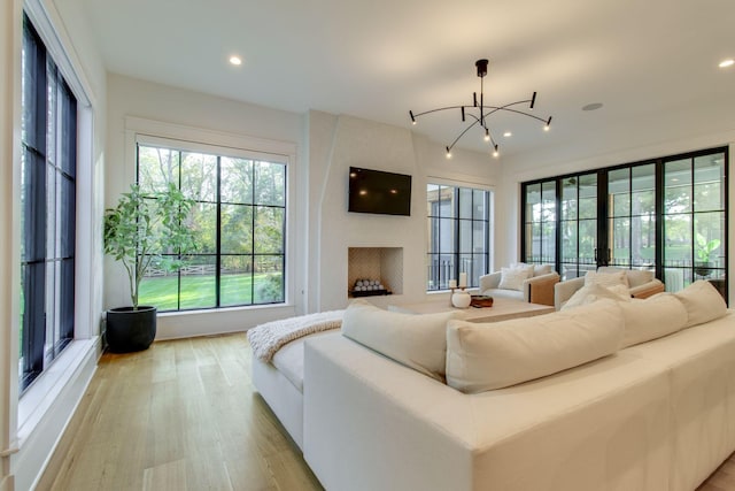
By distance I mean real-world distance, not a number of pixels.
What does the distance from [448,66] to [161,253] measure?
12.5 ft

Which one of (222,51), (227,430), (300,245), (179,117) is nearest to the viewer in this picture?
(227,430)

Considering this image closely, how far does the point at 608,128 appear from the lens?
518 centimetres

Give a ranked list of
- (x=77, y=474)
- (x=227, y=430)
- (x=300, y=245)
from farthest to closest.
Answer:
(x=300, y=245), (x=227, y=430), (x=77, y=474)

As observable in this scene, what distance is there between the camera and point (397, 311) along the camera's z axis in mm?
3484

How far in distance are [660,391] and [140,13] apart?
407 centimetres

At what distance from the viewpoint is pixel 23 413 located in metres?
1.63

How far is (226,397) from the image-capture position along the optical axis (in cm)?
247

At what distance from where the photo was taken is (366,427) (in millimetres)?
1151

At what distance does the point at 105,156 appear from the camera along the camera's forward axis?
3.57m

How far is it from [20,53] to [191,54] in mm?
2181

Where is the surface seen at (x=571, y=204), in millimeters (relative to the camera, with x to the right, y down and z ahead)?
(3500, -710, 5816)

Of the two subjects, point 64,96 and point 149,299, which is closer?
point 64,96

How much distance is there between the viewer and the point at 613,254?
207 inches

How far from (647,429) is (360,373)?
1.00 metres

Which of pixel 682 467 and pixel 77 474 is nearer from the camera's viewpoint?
pixel 682 467

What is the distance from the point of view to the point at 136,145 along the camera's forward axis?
380 cm

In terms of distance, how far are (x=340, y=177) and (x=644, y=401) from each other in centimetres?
418

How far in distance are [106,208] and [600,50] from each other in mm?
5112

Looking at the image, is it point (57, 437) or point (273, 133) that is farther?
point (273, 133)

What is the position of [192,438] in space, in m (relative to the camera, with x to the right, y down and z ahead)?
(-1.01, 1.11, 1.95)

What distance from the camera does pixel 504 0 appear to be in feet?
8.26

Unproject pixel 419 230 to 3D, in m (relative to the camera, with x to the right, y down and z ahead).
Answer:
(0.87, -0.25, 5.64)
